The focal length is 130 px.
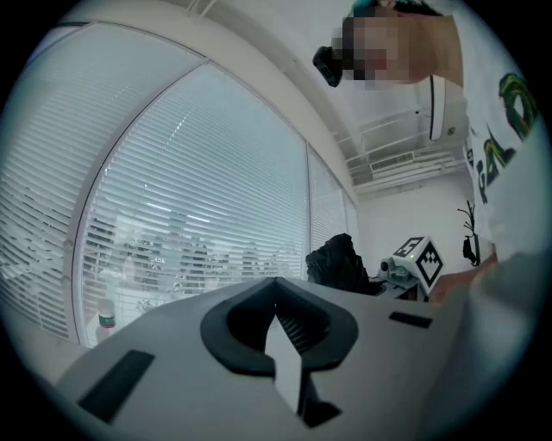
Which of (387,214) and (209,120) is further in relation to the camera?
(387,214)

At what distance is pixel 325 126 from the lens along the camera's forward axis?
7.023 feet

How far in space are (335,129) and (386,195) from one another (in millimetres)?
2092

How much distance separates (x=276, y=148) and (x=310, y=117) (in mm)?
1288

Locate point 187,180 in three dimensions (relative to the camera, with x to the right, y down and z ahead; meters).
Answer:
(-0.325, -0.146, 0.412)

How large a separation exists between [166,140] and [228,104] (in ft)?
1.51

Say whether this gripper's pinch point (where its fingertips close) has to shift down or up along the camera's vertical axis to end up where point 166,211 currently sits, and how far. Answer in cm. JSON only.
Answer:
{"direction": "up", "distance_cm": 8.2}

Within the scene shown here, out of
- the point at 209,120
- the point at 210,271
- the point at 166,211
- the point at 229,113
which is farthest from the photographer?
the point at 229,113

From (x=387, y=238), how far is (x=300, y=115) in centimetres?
309.7

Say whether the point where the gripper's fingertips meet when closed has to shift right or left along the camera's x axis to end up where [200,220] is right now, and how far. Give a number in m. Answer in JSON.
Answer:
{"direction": "left", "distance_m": 0.282}

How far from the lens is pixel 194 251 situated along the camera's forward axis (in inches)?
15.72

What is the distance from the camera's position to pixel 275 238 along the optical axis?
0.69 m

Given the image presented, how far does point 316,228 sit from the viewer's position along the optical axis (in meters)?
1.04

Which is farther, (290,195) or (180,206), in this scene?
(290,195)

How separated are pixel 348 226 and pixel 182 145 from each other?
6.987 ft

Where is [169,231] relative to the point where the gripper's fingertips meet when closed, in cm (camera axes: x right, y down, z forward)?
(-35.0, -1.8, 23.8)

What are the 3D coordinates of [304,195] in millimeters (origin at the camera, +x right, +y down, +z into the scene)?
(214, -195, 987)

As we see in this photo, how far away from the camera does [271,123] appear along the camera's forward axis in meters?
0.84

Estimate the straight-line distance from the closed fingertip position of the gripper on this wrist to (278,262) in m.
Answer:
0.59

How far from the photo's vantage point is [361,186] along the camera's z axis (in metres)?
2.79

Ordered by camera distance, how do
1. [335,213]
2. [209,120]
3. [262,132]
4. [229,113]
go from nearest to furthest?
[209,120] → [229,113] → [262,132] → [335,213]

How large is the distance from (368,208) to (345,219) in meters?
1.76

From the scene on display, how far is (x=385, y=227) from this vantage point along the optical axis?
2.58 meters

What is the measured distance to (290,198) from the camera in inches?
33.41

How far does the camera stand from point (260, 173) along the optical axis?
0.69m

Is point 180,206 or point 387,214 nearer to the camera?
point 180,206

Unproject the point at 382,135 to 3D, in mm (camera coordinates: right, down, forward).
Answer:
(2204, -1763, 1971)
